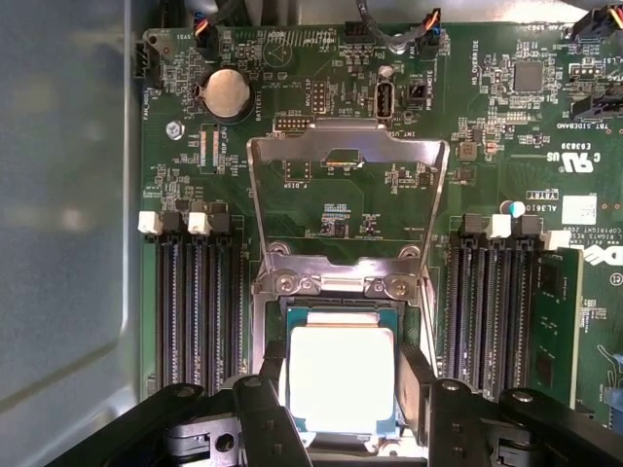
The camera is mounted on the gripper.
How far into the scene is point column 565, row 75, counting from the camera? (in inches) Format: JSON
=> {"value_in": 5.9}
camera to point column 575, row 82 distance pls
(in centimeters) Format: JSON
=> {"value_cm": 15.1}
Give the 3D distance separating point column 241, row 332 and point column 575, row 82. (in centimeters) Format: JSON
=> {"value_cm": 17.0}
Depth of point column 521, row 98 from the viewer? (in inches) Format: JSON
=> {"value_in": 6.0}
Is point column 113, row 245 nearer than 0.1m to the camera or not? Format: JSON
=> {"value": false}
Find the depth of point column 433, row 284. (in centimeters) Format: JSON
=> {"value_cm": 15.8}
